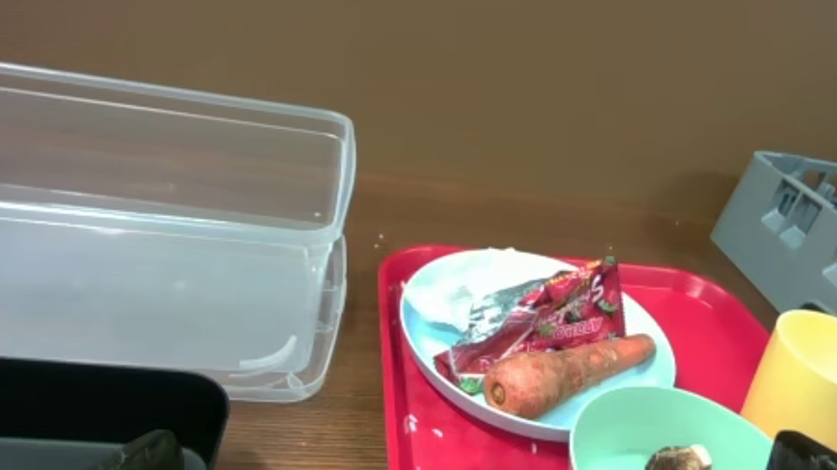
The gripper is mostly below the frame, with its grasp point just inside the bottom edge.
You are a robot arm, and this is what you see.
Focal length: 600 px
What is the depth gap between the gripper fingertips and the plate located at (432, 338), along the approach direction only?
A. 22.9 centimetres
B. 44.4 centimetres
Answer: A
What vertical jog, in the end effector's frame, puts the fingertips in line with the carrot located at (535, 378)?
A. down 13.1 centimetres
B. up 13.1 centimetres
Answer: A
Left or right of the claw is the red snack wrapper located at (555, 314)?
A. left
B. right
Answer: B
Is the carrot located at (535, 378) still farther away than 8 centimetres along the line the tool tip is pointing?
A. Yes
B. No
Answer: A
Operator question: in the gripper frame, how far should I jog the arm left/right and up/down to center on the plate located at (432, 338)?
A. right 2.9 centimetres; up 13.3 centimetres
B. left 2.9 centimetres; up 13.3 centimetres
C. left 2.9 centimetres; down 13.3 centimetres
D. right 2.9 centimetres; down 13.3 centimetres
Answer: C
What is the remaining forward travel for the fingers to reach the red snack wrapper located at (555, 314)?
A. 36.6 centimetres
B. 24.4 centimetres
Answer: B
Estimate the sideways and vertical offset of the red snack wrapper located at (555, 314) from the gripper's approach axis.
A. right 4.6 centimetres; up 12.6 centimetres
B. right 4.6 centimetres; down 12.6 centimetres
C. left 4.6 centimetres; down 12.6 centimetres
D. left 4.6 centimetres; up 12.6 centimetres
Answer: B
